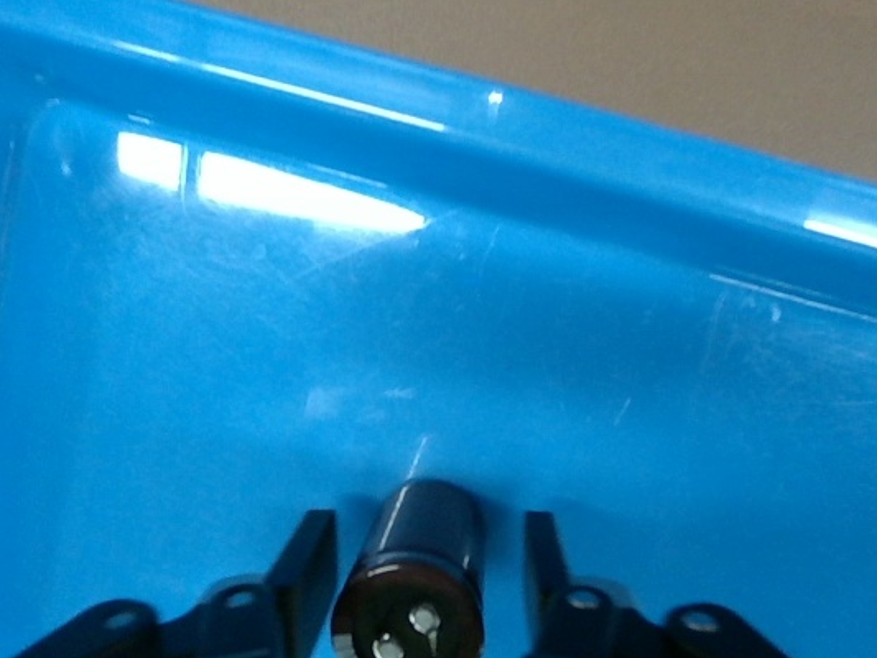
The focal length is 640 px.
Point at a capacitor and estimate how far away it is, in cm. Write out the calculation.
Pixel: (413, 594)
Edges: (343, 591), (481, 591)
Apparent size = 481 - 343 = 138 px
Actual size: about 2.7 cm
Distance = focal length * actual size / apparent size = 640 * 2.7 / 138 = 12.5 cm
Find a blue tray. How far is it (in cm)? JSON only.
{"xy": [594, 354], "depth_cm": 16.1}
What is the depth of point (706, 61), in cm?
15.1
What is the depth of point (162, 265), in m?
0.16
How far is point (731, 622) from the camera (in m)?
0.11
